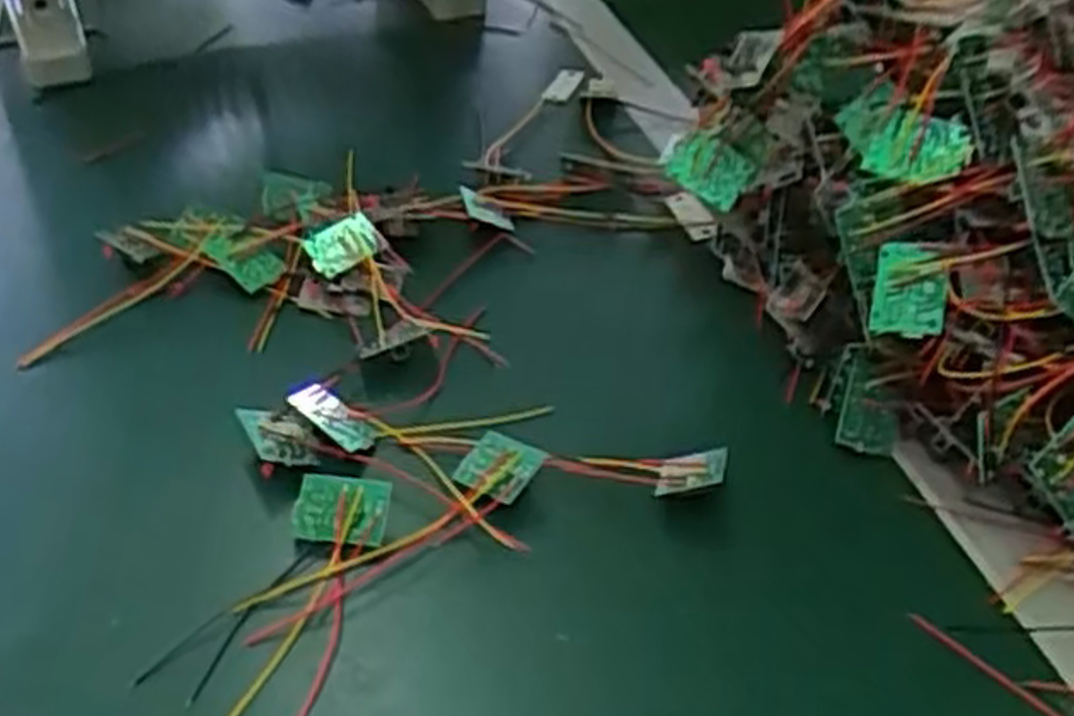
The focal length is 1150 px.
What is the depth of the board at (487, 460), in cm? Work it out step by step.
Edge pixels: (467, 452), (531, 482)
Physical span ~ 2.8 cm
Span in the image = sqrt((531 - 467)**2 + (482 - 452)**2) = 71 px
Depth = focal length * physical span / span in the image = 1150 * 2.8 / 71 = 45.4 cm
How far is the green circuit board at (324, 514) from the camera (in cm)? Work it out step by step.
Edge pixels: (291, 511), (388, 511)
Physical span ~ 3.7 cm
Span in the image = 388 - 291 = 97 px
Depth = focal length * physical span / span in the image = 1150 * 3.7 / 97 = 43.9 cm
